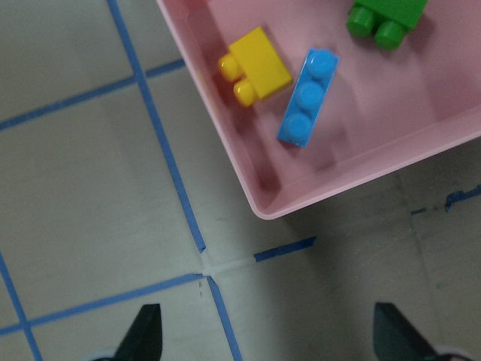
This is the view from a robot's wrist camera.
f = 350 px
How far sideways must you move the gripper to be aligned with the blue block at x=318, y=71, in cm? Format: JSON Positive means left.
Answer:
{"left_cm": -5.6}
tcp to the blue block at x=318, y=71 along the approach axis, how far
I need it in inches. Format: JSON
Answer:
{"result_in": 7.0}
